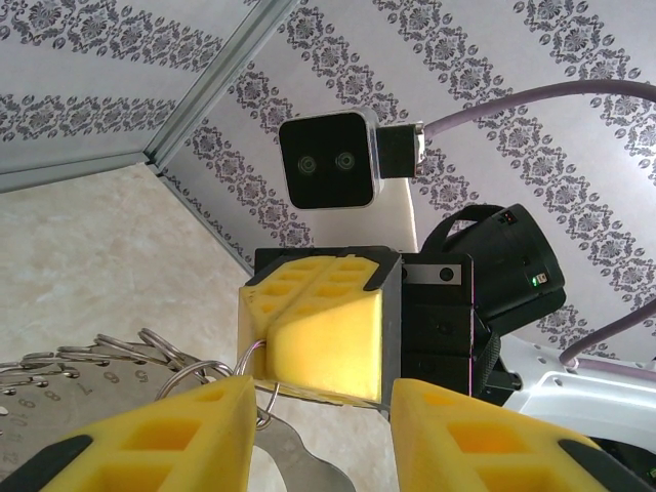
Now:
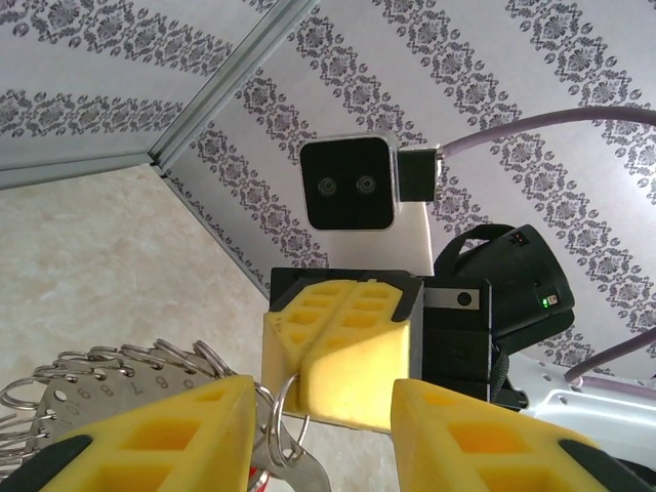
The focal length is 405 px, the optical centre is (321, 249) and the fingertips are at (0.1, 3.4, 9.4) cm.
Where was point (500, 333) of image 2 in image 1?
[491, 314]
